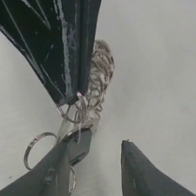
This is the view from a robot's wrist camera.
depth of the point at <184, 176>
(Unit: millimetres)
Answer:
311 mm
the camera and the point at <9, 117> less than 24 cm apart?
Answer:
No
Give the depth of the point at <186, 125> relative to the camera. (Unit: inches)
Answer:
13.0 in
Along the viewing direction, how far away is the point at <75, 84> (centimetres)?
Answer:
15.2 cm
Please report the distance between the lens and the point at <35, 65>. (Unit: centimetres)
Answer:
15.8 cm
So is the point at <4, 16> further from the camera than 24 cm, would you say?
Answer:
No
